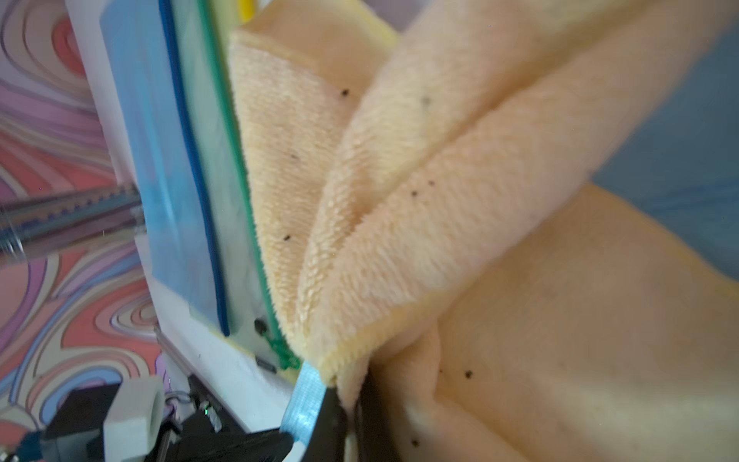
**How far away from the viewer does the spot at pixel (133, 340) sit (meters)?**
Somewhere near 0.56 meters.

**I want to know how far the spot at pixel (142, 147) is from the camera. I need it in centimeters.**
Maybe 33 centimeters.

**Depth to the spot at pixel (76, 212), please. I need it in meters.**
0.35 meters.

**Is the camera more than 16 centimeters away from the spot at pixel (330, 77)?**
No.

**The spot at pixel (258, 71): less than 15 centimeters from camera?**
Yes.

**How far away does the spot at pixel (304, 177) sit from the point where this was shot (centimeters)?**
Roughly 9 centimeters.

